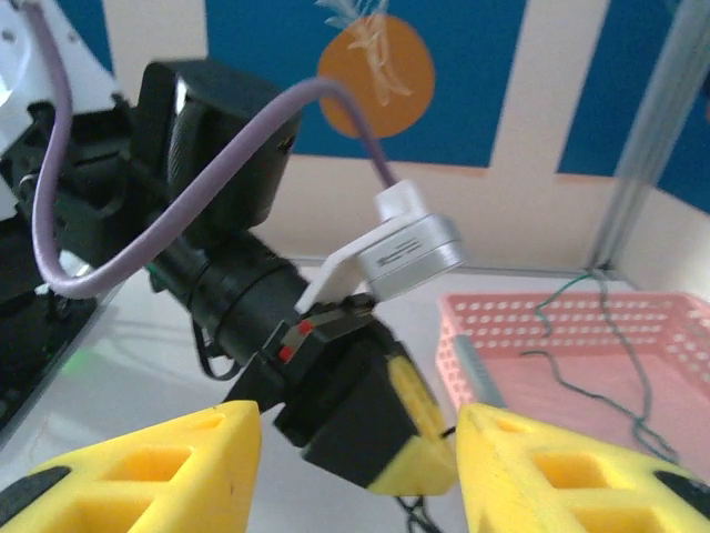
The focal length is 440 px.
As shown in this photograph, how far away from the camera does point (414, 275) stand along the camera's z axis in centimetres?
17.8

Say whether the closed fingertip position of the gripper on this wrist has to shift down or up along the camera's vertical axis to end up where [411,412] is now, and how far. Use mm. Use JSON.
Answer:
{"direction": "down", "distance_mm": 30}

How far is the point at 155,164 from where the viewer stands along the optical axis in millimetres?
207

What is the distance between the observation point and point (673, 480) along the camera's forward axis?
0.061 metres

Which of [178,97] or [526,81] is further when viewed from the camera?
[526,81]

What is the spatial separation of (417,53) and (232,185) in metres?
0.479

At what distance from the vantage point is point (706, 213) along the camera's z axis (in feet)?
1.856

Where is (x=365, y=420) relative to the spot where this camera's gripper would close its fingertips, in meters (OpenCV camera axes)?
(0.004, 0.033, 0.096)

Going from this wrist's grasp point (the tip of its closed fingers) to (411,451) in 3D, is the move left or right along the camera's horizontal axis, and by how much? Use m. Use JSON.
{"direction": "right", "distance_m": 0.023}

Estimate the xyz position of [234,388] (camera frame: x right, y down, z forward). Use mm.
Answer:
(-50, 51, 183)

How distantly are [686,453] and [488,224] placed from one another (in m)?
0.415

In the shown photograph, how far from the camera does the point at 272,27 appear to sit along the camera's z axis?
1.804ft

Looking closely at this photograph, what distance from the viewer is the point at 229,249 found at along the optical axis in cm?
22.2

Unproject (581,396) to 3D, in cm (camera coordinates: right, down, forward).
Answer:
(22.4, 12.7, 42.3)

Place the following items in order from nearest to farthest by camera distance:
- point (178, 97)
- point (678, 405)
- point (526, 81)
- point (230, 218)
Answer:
point (178, 97), point (230, 218), point (678, 405), point (526, 81)

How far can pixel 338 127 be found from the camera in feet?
2.027

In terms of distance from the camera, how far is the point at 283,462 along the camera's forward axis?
13.27 inches

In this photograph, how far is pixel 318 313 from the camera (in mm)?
197

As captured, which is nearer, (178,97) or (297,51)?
(178,97)

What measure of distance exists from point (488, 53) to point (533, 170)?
0.189 m

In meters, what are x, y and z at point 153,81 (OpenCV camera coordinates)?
(-0.087, -0.081, 0.189)

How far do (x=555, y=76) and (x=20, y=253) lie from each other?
2.145 ft

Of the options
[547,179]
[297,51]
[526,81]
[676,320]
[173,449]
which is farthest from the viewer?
[547,179]

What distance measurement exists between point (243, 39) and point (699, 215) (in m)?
0.642

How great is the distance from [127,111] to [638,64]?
2.170 feet

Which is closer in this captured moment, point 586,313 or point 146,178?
point 146,178

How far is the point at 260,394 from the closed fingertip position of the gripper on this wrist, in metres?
0.095
